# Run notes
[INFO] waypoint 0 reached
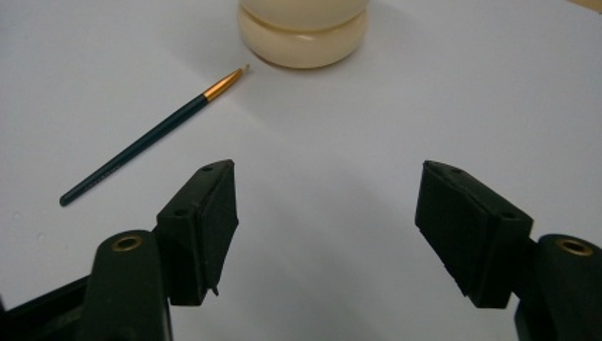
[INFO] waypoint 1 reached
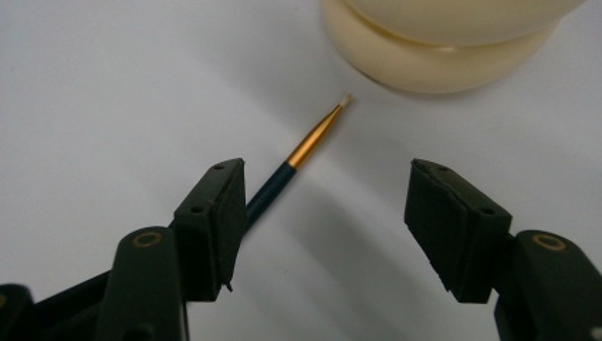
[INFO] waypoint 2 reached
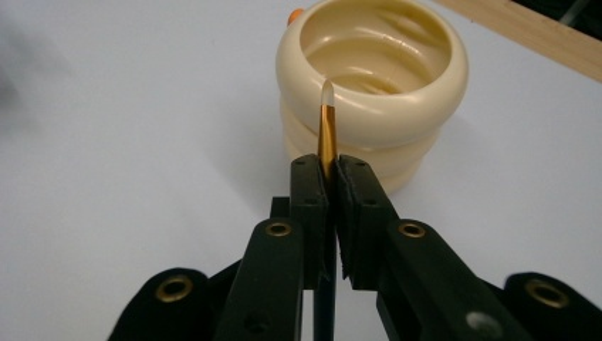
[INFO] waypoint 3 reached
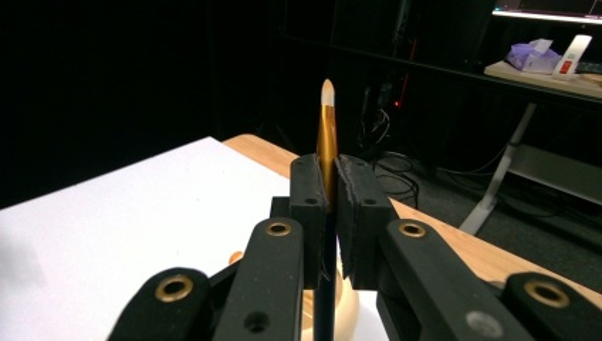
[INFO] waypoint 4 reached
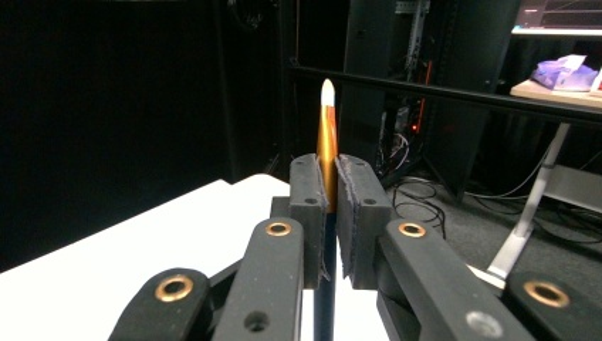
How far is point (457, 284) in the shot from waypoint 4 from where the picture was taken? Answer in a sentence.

Seen from the camera, point (457, 284) in the shot from waypoint 4 lies at a depth of 53 millimeters.

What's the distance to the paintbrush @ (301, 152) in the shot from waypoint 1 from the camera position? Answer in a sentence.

Relative to the camera, the paintbrush @ (301, 152) in the shot from waypoint 1 sits at a depth of 138 millimeters.

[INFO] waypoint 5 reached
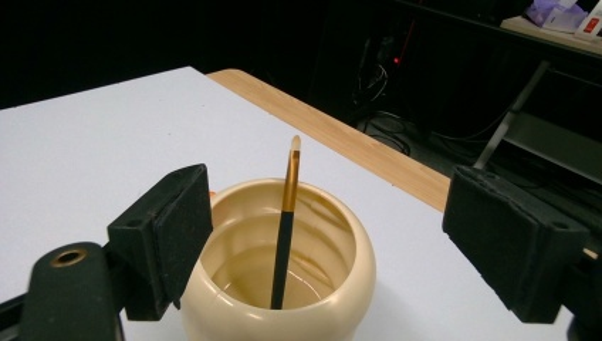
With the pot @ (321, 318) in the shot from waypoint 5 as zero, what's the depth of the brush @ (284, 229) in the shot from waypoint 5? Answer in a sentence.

The distance from the camera to the brush @ (284, 229) in the shot from waypoint 5 minus the distance to the pot @ (321, 318) in the shot from waypoint 5 comes out to 46 millimeters.

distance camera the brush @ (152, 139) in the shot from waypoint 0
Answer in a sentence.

From the lens, the brush @ (152, 139) in the shot from waypoint 0 is about 203 millimeters away.

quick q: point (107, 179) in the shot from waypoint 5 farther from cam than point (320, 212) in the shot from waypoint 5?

Yes

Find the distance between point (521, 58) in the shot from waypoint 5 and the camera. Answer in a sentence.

The range from the camera to point (521, 58) in the shot from waypoint 5 is 1496 millimeters.

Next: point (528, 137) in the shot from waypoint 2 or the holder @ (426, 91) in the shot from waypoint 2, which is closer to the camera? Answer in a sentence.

Of point (528, 137) in the shot from waypoint 2 and the holder @ (426, 91) in the shot from waypoint 2, the shallower in depth is the holder @ (426, 91) in the shot from waypoint 2.

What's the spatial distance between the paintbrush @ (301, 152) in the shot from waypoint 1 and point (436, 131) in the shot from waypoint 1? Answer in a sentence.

From the paintbrush @ (301, 152) in the shot from waypoint 1 to point (436, 131) in the shot from waypoint 1 it is 62 millimeters.

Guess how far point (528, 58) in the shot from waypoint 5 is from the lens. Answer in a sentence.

The estimated depth of point (528, 58) in the shot from waypoint 5 from the camera is 1475 millimeters.

